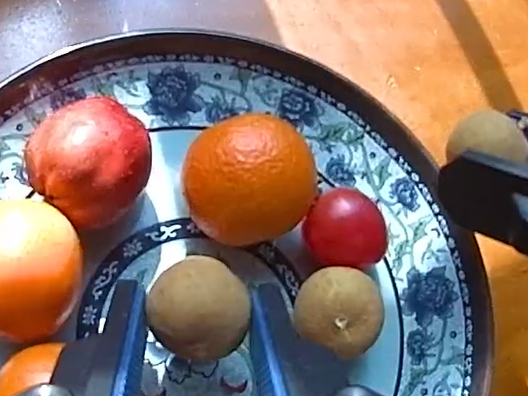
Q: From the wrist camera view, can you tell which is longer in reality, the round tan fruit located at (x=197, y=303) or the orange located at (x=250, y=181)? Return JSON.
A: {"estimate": "orange"}
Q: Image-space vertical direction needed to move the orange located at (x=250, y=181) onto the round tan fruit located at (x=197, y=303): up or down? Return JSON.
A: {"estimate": "down"}
